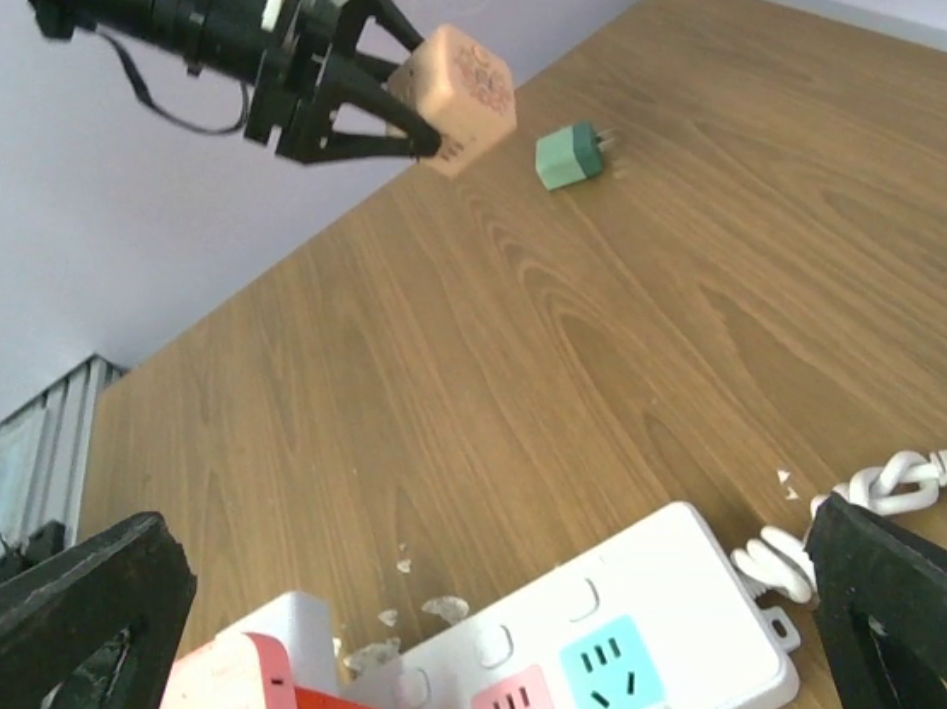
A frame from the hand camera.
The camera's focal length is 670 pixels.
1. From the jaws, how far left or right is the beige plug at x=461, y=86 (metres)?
0.019 metres left
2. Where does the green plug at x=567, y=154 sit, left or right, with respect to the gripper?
right
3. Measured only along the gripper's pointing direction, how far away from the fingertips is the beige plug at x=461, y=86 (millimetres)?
approx. 309 millimetres
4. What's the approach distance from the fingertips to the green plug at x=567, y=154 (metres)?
approx. 0.419 metres
